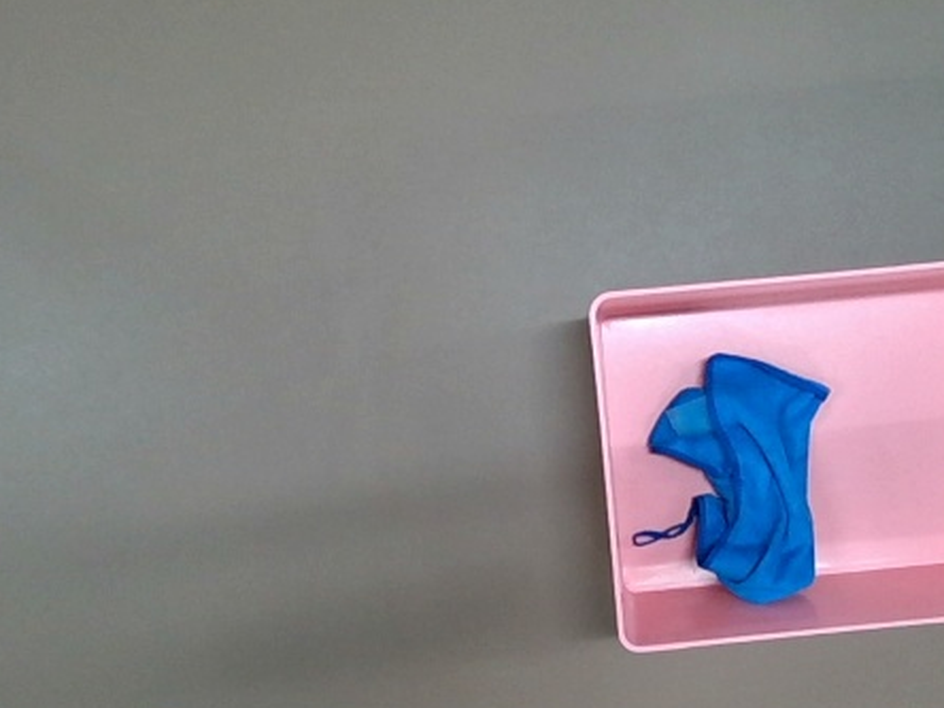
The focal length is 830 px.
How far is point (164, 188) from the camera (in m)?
0.611
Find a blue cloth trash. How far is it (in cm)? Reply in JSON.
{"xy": [740, 430], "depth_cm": 60.7}
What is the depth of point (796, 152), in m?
0.604
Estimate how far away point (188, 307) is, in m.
0.625
